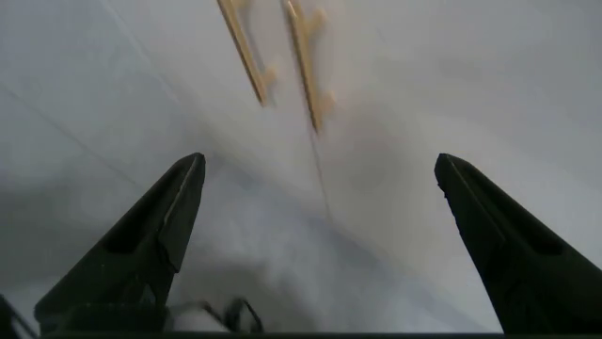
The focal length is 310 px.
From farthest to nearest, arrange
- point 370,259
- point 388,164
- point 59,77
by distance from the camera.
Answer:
point 370,259 > point 59,77 > point 388,164

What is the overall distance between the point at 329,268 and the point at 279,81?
0.570 metres

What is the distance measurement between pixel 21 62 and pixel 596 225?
0.797m

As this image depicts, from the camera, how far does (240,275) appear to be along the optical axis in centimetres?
84.6

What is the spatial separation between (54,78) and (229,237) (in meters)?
0.554

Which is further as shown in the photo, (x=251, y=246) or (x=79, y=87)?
(x=251, y=246)

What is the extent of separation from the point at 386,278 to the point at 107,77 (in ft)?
2.553

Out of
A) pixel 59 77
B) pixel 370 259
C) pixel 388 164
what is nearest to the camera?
pixel 388 164

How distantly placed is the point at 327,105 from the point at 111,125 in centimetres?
54.2

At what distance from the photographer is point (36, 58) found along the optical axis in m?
0.524

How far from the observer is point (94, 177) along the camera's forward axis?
69.8 cm

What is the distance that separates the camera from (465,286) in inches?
22.46

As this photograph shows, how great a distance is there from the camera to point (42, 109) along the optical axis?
0.565 meters

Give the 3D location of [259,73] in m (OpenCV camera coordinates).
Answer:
(-0.053, -0.124, 0.403)

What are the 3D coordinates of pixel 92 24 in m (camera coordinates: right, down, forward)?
(-0.383, -0.267, 0.562)

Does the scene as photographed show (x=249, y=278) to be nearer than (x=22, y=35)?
No

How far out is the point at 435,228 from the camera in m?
0.461

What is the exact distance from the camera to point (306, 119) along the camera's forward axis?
1.414 feet

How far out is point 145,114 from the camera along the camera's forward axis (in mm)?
722

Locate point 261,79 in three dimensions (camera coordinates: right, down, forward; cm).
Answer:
(-5.1, -11.9, 41.2)

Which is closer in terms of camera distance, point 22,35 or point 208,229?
point 22,35

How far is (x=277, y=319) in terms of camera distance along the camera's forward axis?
787 mm

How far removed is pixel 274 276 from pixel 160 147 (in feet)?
1.495
